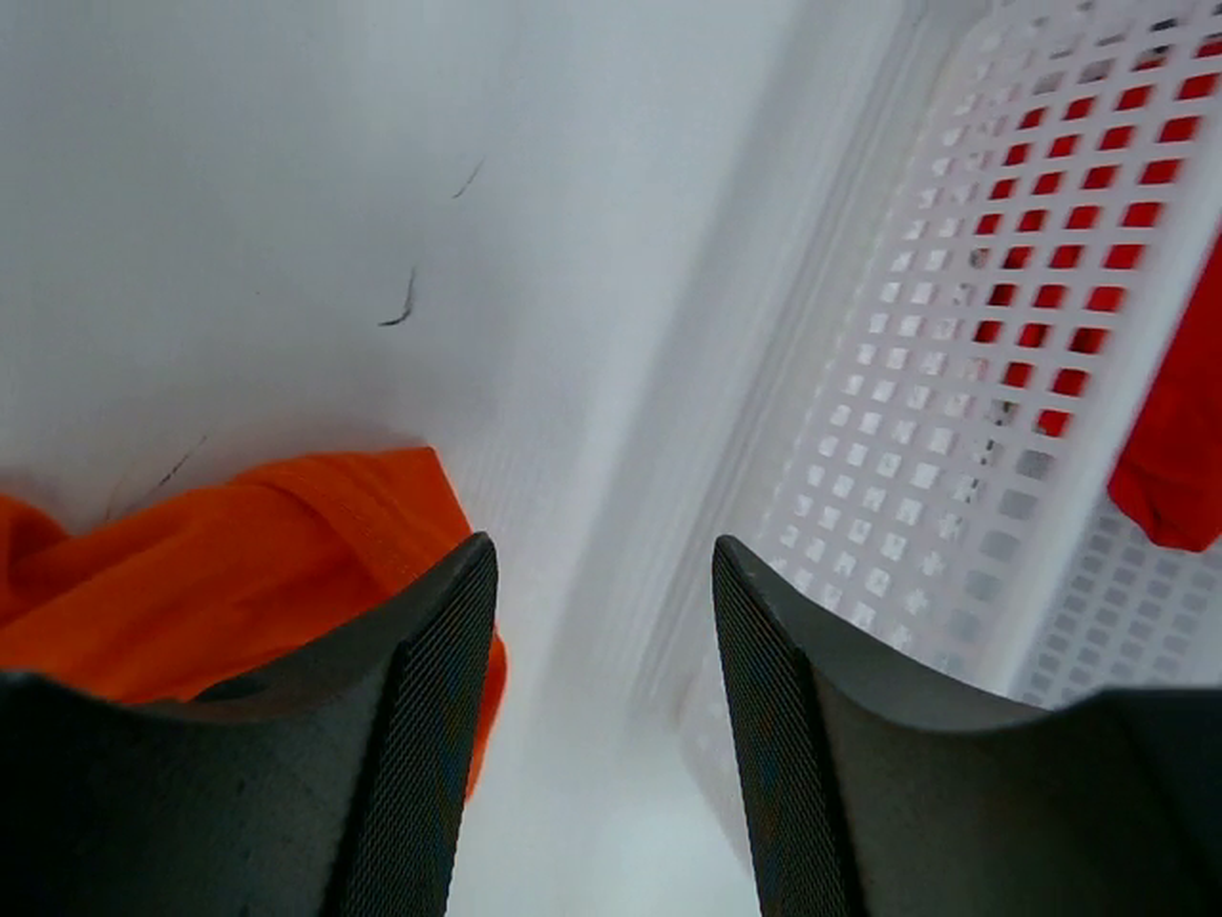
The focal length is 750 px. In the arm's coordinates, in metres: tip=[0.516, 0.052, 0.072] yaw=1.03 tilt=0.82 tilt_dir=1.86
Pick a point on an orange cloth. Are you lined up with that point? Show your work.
Orange cloth: pixel (155, 606)
Where the gripper would land if lowered straight down: (475, 474)
Error right in the image ≈ -0.075 m
Error up in the image ≈ -0.004 m
Image right, in the arm's axes = (cos(yaw), sin(yaw)) = (cos(1.03), sin(1.03)) = (0.515, 0.857)
Image up, in the arm's axes = (-sin(yaw), cos(yaw)) = (-0.857, 0.515)
Move = error right × image right + error up × image up = -0.075 × (0.515, 0.857) + (-0.004) × (-0.857, 0.515) = (-0.035, -0.066) m
Goal = tip + move = (0.516, 0.052) + (-0.035, -0.066) = (0.481, -0.014) m
Distance to move = √((-0.035)² + (-0.066)²) = 0.075 m
Lined up (within 0.02 m)? 0.075 ≥ 0.02, so no
